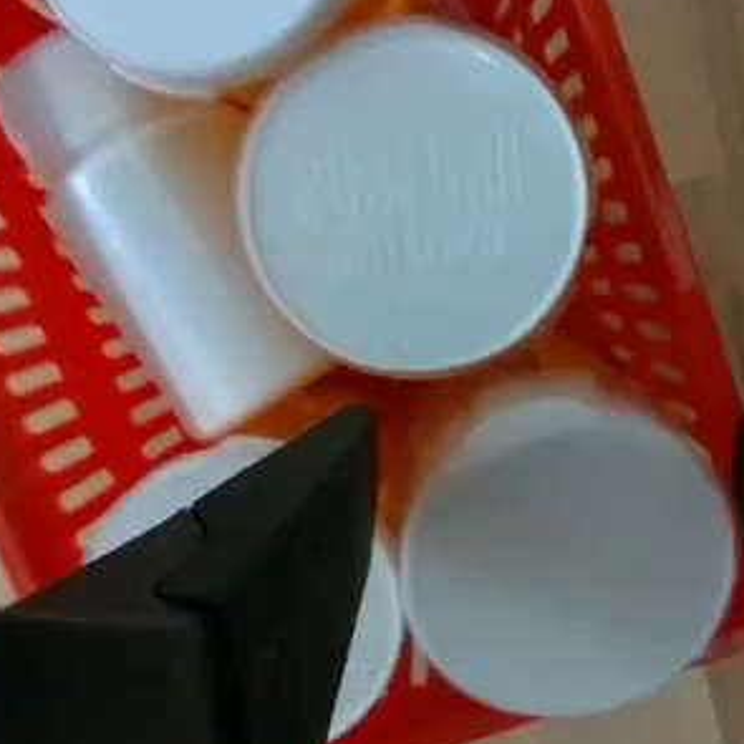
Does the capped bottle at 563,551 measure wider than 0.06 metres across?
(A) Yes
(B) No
B
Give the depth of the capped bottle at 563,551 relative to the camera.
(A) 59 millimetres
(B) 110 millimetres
B
